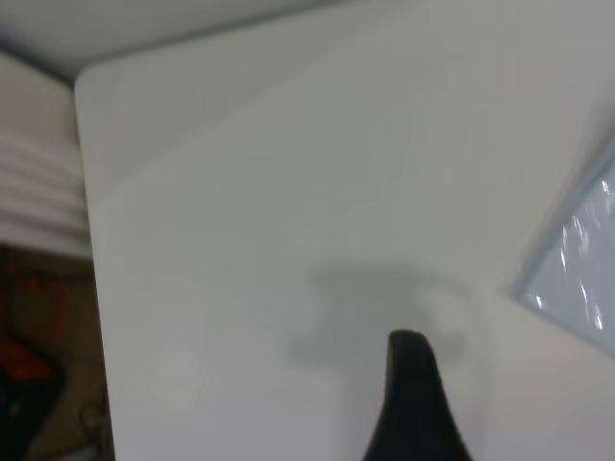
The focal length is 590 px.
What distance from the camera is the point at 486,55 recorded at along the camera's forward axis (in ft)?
1.971

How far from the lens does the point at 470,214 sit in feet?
1.921

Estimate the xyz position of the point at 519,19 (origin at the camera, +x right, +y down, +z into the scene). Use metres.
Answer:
(0.207, -0.220, 0.599)

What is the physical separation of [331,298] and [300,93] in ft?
0.729

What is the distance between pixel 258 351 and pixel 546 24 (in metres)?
0.439

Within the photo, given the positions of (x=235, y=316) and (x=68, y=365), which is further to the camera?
(x=68, y=365)

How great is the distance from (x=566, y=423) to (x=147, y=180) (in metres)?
0.490

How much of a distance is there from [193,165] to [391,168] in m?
0.216

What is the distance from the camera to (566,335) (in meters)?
0.558

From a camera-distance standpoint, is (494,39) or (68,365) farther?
(68,365)

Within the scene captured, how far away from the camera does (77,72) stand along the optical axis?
702 millimetres

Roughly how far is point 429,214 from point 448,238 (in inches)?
1.21

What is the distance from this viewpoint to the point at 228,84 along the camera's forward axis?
64.9 cm

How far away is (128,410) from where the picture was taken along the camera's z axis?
0.626 meters

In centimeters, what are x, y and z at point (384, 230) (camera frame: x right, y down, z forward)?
(7.2, -0.8, 59.9)

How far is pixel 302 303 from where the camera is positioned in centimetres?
60.7

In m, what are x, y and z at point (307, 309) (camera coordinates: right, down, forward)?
(-0.007, 0.075, 0.605)

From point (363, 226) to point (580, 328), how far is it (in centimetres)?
22.6

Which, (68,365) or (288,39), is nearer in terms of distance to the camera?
(288,39)

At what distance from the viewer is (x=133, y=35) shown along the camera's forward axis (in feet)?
2.132

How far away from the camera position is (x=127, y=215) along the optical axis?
25.70 inches
